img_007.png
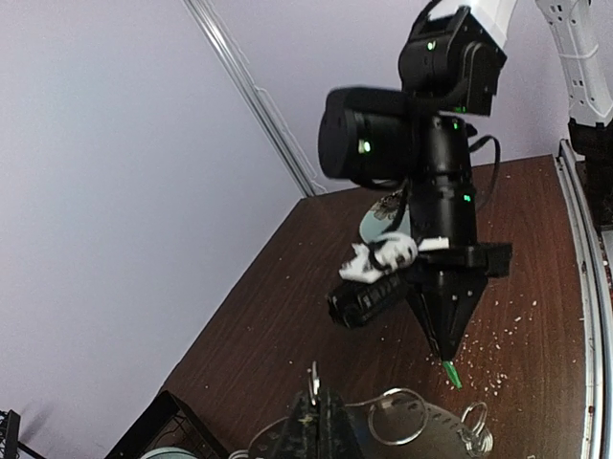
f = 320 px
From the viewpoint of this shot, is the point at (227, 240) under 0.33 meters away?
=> Nope.
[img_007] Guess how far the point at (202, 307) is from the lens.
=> 0.692 meters.
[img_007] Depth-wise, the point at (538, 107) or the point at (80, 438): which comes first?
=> The point at (80, 438).
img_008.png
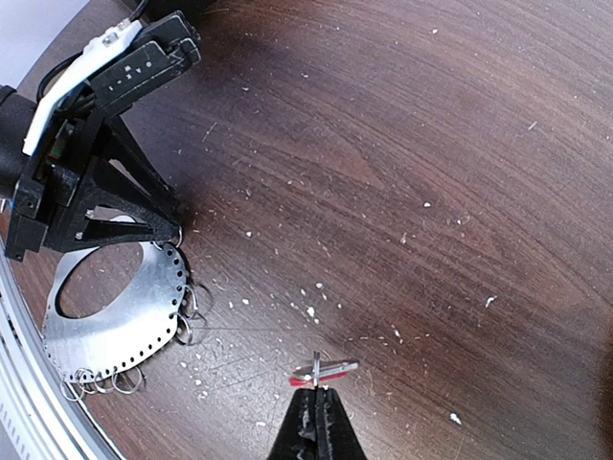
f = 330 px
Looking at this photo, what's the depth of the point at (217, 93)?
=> 0.240 meters.
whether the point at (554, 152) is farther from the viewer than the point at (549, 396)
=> Yep.
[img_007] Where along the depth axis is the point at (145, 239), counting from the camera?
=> 0.604 meters.
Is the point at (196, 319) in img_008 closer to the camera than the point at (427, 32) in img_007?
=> Yep.
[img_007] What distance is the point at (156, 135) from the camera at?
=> 0.636 meters.
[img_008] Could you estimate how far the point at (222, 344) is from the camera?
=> 0.184 meters.
